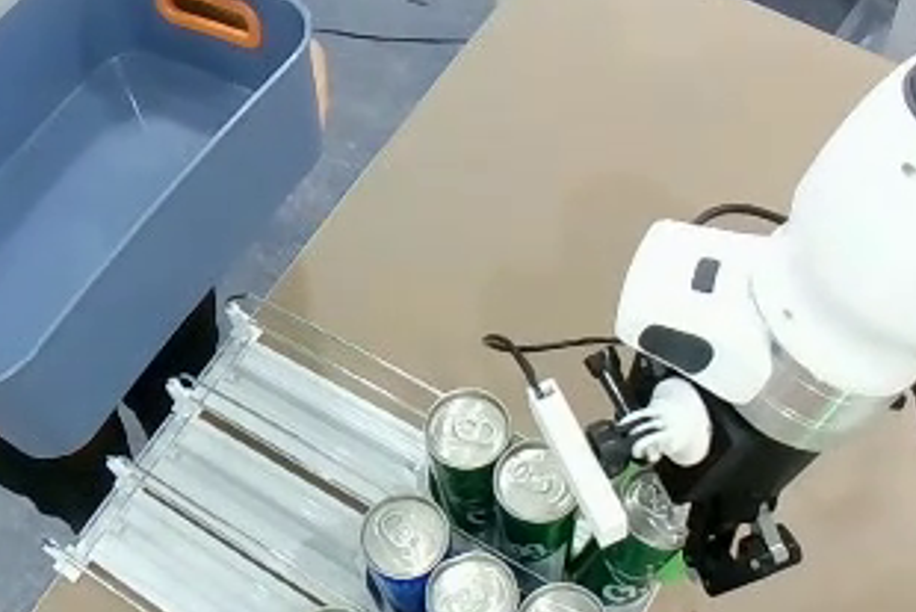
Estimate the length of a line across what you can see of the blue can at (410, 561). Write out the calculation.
True size ~ 4.2 cm
Edge pixels: (365, 548), (436, 569)
Size in the image = sqrt((436 - 365)**2 + (569 - 548)**2) = 74 px
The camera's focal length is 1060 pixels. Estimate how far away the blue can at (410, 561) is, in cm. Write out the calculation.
Depth = focal length * true size / size in the image = 1060 * 4.2 / 74 = 60.2 cm
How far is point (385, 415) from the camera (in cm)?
78.0
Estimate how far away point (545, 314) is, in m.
0.802
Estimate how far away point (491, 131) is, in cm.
88.0
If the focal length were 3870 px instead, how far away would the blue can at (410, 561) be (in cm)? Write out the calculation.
Depth = focal length * true size / size in the image = 3870 * 4.2 / 74 = 219.6 cm
